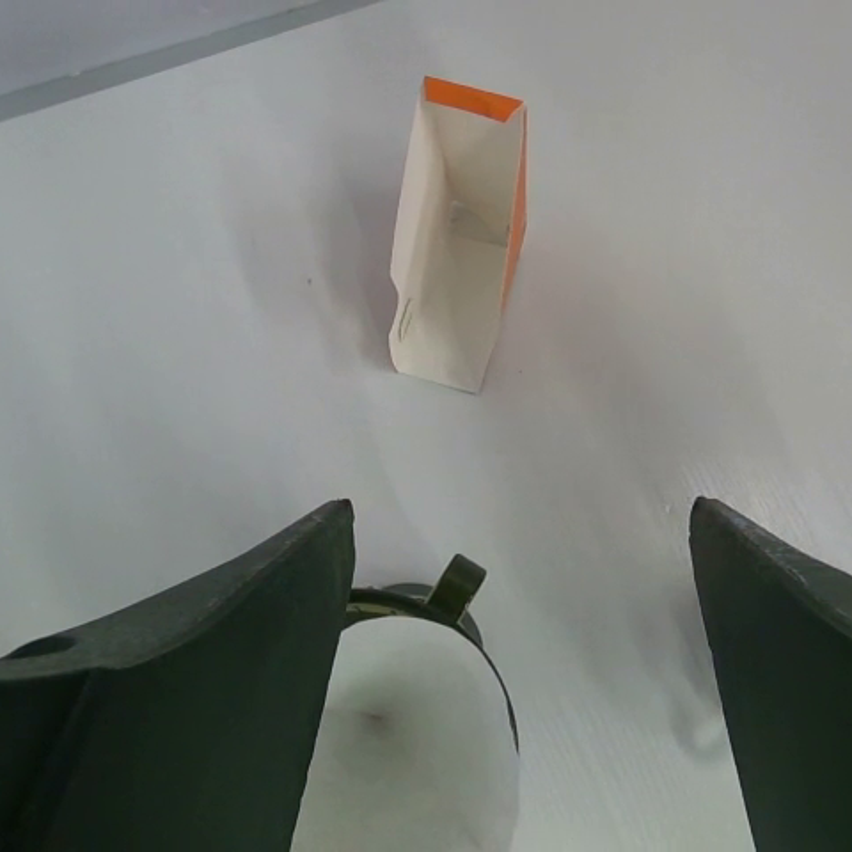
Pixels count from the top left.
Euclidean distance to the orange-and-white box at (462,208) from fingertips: 34 cm.
